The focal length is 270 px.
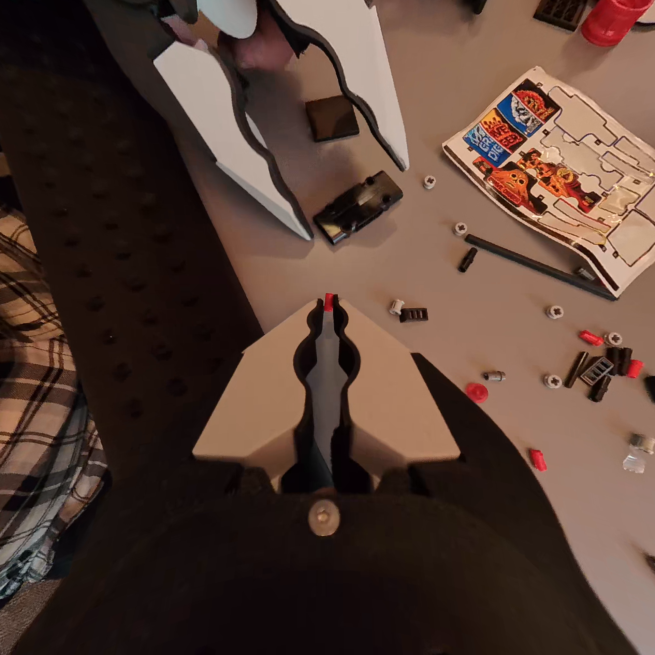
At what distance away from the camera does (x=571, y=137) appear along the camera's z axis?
0.188 meters

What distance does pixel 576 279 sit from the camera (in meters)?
0.166

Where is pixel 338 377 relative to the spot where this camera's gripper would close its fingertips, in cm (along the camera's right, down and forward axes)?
(0.6, 4.5, 1.1)

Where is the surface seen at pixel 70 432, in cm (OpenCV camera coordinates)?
(-20.2, 8.3, 21.6)

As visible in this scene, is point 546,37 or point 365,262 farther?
point 546,37

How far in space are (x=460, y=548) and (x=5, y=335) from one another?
0.273 metres

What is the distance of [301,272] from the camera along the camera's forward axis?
0.578 ft

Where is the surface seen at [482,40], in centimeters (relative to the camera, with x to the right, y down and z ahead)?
(11.6, -21.4, 20.5)

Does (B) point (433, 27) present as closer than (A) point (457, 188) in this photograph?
No

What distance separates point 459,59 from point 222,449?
0.292 meters

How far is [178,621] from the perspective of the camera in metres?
0.038

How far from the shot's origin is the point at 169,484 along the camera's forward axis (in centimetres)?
5.8

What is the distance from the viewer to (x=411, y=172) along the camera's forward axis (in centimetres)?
18.7

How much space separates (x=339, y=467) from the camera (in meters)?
0.154

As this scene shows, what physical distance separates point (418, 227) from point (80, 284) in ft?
0.674

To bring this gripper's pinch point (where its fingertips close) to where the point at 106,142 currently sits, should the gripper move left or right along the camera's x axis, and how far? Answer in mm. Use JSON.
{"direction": "left", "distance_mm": 139}

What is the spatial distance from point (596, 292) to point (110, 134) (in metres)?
0.317

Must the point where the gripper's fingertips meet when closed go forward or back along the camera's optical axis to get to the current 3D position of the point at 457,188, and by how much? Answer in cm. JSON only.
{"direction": "forward", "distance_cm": 3.2}

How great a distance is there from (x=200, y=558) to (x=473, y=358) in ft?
0.531

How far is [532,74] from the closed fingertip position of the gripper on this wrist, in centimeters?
22.2

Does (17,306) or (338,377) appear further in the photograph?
(17,306)

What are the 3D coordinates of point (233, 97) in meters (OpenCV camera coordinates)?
(-0.043, -0.105, 0.125)

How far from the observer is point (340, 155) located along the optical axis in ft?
0.627

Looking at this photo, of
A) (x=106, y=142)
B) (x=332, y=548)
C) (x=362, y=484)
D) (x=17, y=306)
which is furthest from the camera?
(x=17, y=306)

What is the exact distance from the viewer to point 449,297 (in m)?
0.171

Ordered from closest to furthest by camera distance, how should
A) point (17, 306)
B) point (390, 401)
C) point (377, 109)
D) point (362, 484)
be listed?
1. point (390, 401)
2. point (377, 109)
3. point (362, 484)
4. point (17, 306)

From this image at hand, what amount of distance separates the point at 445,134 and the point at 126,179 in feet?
0.691
